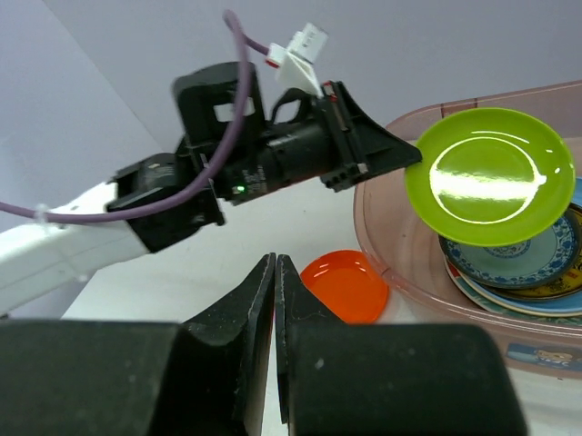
point (329, 200) camera range (centimetres) ... 69.4
lens-to-point (278, 206) distance (centimetres) ... 74.1
additional distance point (377, 112) beyond point (510, 78) (centimetres) ... 14.1
point (511, 283) range from camera (centimetres) ... 39.4
point (416, 92) distance to camera (centimetres) ... 64.9
estimated 3D distance, point (146, 76) to point (510, 78) (centimetres) ... 77.3
depth of point (146, 76) (centimetres) ... 85.9
